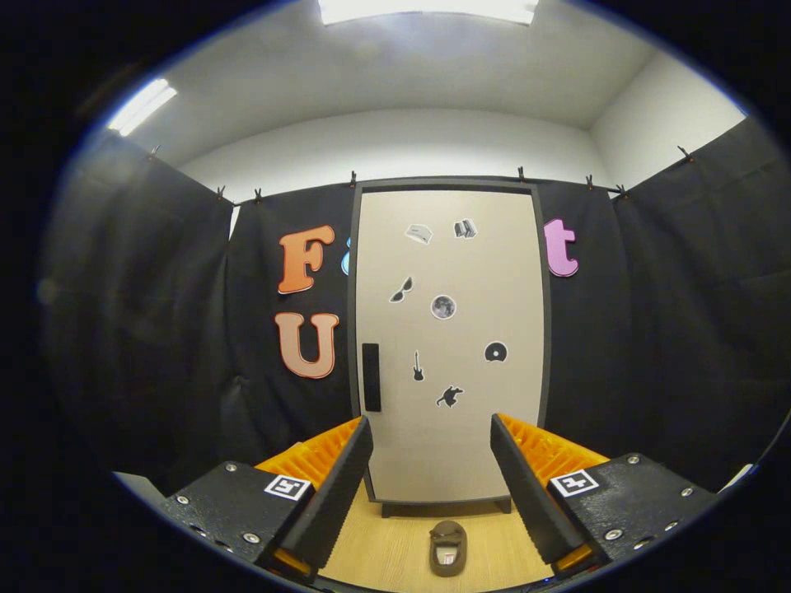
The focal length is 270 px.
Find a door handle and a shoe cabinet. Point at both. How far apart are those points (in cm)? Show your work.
Door handle: pixel (371, 377), depth ~ 45.2 cm
Shoe cabinet: pixel (450, 346), depth ~ 46.8 cm
Gap in the image plane ~ 15.2 cm
Depth gap = 46.8 - 45.2 = 1.6 cm
Distance = sqrt(gap in the image plane**2 + depth gap**2) = sqrt(15.2**2 + 1.6**2) = 15.3 cm
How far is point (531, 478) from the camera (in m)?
0.080
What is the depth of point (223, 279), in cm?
101.4
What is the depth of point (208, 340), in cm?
90.7
